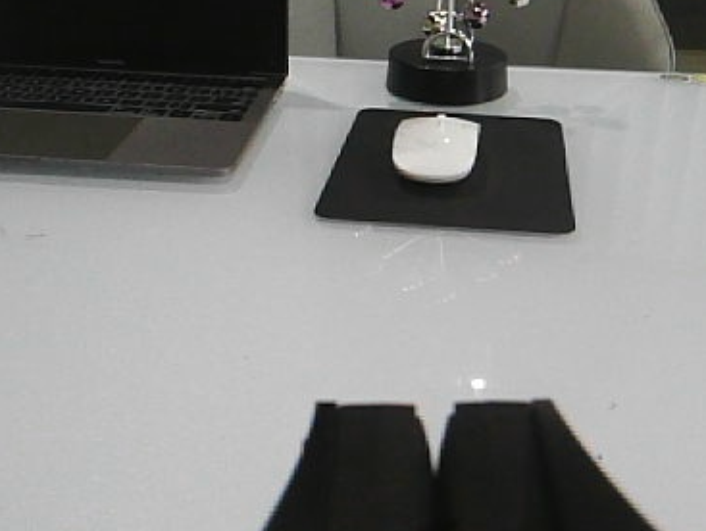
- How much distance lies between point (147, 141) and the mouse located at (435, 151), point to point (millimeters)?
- 214 millimeters
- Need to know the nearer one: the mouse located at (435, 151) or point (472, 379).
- point (472, 379)
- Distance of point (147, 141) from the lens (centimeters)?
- 69.1 centimeters
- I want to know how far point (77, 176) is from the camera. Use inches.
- 26.1 inches
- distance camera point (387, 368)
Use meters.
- 0.448 meters
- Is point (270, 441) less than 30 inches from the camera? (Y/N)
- Y
